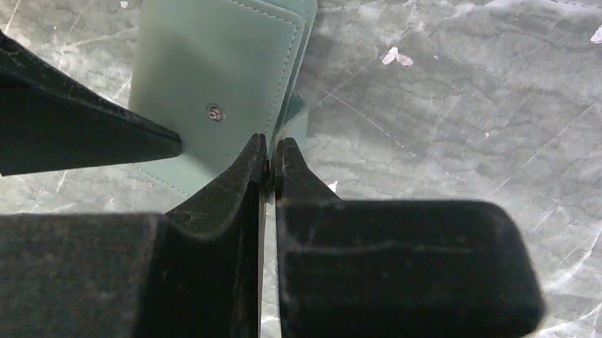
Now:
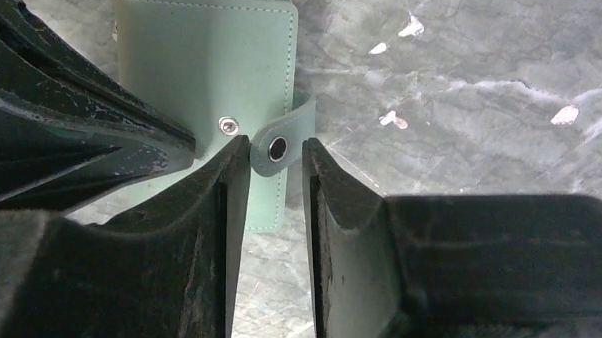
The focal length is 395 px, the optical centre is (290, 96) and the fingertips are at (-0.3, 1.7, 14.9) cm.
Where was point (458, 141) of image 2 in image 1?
[475, 75]
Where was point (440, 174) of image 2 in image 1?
[459, 117]
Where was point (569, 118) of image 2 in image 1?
out of view
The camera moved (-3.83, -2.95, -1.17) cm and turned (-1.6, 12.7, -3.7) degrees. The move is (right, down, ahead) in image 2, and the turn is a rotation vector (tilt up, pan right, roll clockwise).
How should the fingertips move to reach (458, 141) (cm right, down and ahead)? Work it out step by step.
Same point in image 1: (475, 75)
Lens distortion: small
Corrected for the turn = (475, 75) rotated by (1.6, -12.7, 3.7) degrees = (378, 74)
Parallax in x = 378 - 458 = -80 px
Pixels from centre = 378 - 290 = 88 px
Depth = (focal length * move right - pixels from centre * move ahead) / parallax = (395 * (-3.83) - 88 * (-1.17)) / (-80) = (-1512.85 - (-102.96)) / (-80) = -1409.89 / (-80) = 17.6 cm
Right of the camera = (x - centre x) * depth / focal length = (458 - 290) * 17.6 / 395 = 7.5 cm
Down from the camera = (y - centre y) * depth / focal length = (141 - 96) * 17.6 / 395 = 2.0 cm
Offset = (right, down, depth) - fingertips = (7.5, 2.0, 17.6) - (-0.3, 1.7, 14.9) = (7.8, 0.3, 2.7) cm
Between the fingers? no
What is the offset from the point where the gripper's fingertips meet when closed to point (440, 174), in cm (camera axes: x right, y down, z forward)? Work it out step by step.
Same point in image 1: (459, 117)
Lens distortion: small
Corrected for the turn = (459, 117) rotated by (1.6, -12.7, 3.7) degrees = (362, 112)
Parallax in x = 362 - 440 = -78 px
Pixels from centre = 362 - 290 = 72 px
Depth = (focal length * move right - pixels from centre * move ahead) / parallax = (395 * (-3.83) - 72 * (-1.17)) / (-78) = (-1512.85 - (-84.24)) / (-78) = -1428.61 / (-78) = 18.3 cm
Right of the camera = (x - centre x) * depth / focal length = (440 - 290) * 18.3 / 395 = 6.9 cm
Down from the camera = (y - centre y) * depth / focal length = (174 - 96) * 18.3 / 395 = 3.6 cm
Offset = (right, down, depth) - fingertips = (6.9, 3.6, 18.3) - (-0.3, 1.7, 14.9) = (7.2, 1.9, 3.4) cm
Between the fingers? no
